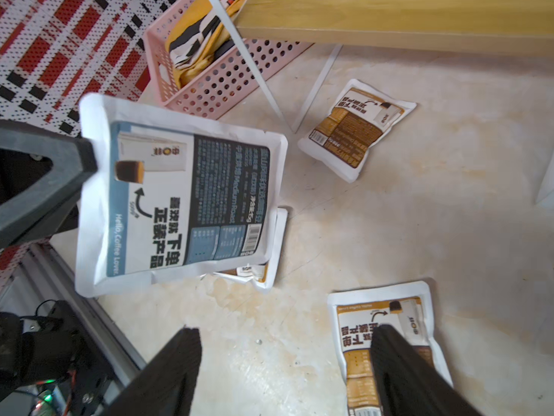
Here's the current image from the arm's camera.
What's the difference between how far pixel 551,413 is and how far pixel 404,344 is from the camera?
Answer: 10.4 cm
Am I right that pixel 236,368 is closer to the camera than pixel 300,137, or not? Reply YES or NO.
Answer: YES
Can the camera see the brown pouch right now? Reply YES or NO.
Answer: YES
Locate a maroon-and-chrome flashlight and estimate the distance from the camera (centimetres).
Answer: no maroon-and-chrome flashlight in this image
